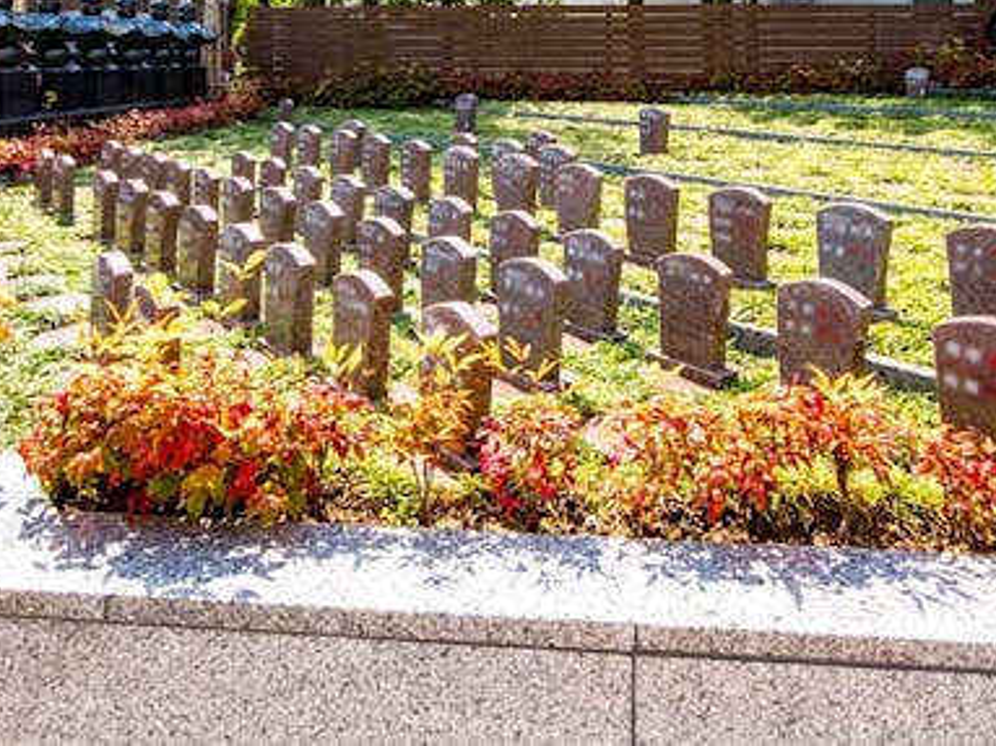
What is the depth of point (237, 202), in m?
9.340
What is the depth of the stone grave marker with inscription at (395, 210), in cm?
857.0
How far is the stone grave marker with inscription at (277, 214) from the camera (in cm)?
859.4
